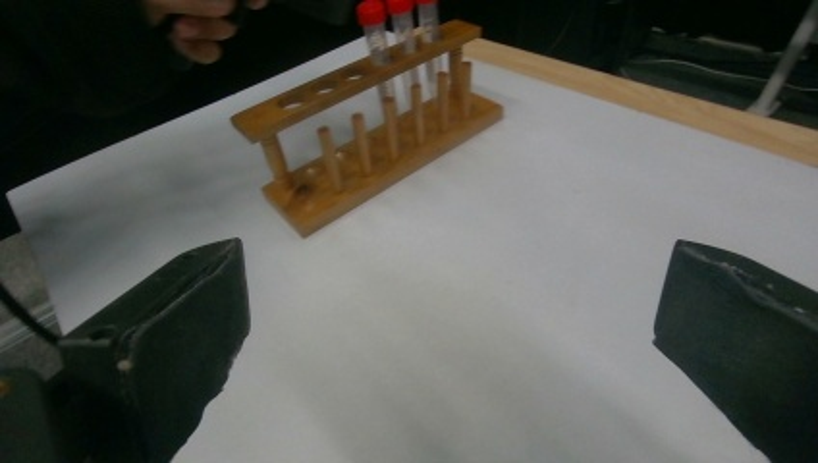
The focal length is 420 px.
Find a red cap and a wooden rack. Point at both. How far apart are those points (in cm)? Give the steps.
Red cap: at (373, 20), depth ≈ 32.0 cm
Wooden rack: at (317, 191), depth ≈ 35.0 cm
Gap across the image ≈ 13.8 cm
Depth gap = 35.0 − 32.0 = 3.0 cm
Total distance = √(gap across the image² + depth gap²) = √(13.8² + 3.0²) = 14.1 cm
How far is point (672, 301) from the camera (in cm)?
8.3
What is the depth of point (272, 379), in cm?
25.1
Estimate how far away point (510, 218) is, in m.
0.330
